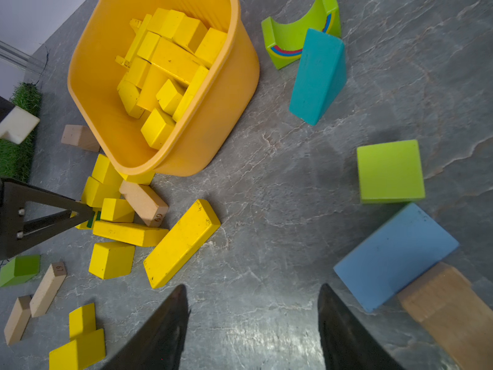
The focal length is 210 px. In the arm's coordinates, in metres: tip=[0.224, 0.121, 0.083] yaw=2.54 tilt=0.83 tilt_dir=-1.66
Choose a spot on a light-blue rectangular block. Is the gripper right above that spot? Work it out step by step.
Light-blue rectangular block: pixel (410, 243)
Going straight down, the gripper lands at: (295, 273)
Offset right in the image ≈ 0.070 m
Offset up in the image ≈ 0.023 m
Image right, in the arm's axes = (cos(yaw), sin(yaw)) = (cos(2.54), sin(2.54)) = (-0.824, 0.566)
Image up, in the arm's axes = (-sin(yaw), cos(yaw)) = (-0.566, -0.824)
Move = offset right × image right + offset up × image up = 0.070 × (-0.824, 0.566) + 0.023 × (-0.566, -0.824) = (-0.071, 0.021) m
New position = tip + move = (0.224, 0.121) + (-0.071, 0.021) = (0.153, 0.142) m
Length of the move = √((-0.071)² + 0.021²) = 0.074 m
Lined up (within 0.02 m)? 0.074 ≥ 0.02, so no
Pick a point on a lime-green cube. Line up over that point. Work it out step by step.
Lime-green cube: pixel (389, 162)
Going straight down, the gripper lands at: (295, 273)
Offset right in the image ≈ 0.064 m
Offset up in the image ≈ 0.064 m
Image right, in the arm's axes = (cos(yaw), sin(yaw)) = (cos(2.54), sin(2.54)) = (-0.824, 0.566)
Image up, in the arm's axes = (-sin(yaw), cos(yaw)) = (-0.566, -0.824)
Move = offset right × image right + offset up × image up = 0.064 × (-0.824, 0.566) + 0.064 × (-0.566, -0.824) = (-0.089, -0.017) m
New position = tip + move = (0.224, 0.121) + (-0.089, -0.017) = (0.135, 0.104) m
Length of the move = √((-0.089)² + (-0.017)²) = 0.091 m
Already lined up (within 0.02 m)? 0.091 ≥ 0.02, so no
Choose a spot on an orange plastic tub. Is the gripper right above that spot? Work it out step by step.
Orange plastic tub: pixel (204, 126)
Going straight down, the gripper lands at: (295, 273)
Offset right in the image ≈ -0.057 m
Offset up in the image ≈ 0.105 m
Image right, in the arm's axes = (cos(yaw), sin(yaw)) = (cos(2.54), sin(2.54)) = (-0.824, 0.566)
Image up, in the arm's axes = (-sin(yaw), cos(yaw)) = (-0.566, -0.824)
Move = offset right × image right + offset up × image up = -0.057 × (-0.824, 0.566) + 0.105 × (-0.566, -0.824) = (-0.012, -0.119) m
New position = tip + move = (0.224, 0.121) + (-0.012, -0.119) = (0.212, 0.002) m
Length of the move = √((-0.012)² + (-0.119)²) = 0.120 m
Lined up (within 0.02 m)? 0.120 ≥ 0.02, so no
